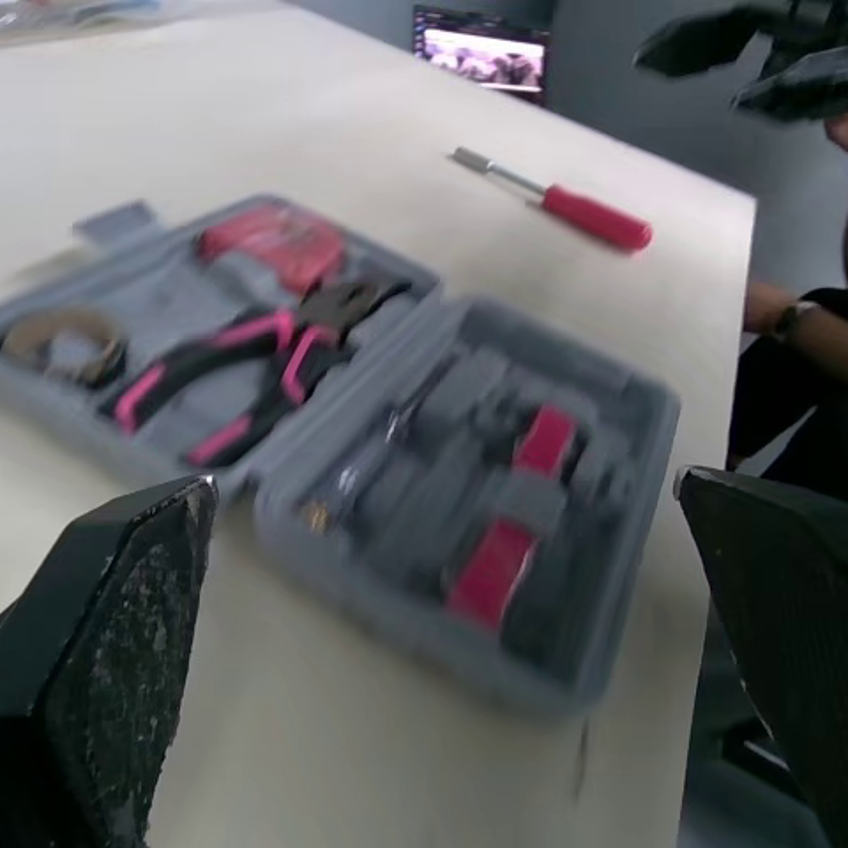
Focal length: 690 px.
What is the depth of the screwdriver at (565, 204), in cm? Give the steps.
Actual span ≈ 16.8 cm
Endpoints: (453, 153), (649, 243)
Span in pixels = sqrt((649 - 453)^2 + (243 - 153)^2) = 216 px
Depth = focal length * actual span / span in pixels = 690 * 16.8 / 216 = 53.7 cm
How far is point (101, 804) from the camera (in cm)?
6.1
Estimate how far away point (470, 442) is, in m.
0.272
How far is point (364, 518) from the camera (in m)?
0.228
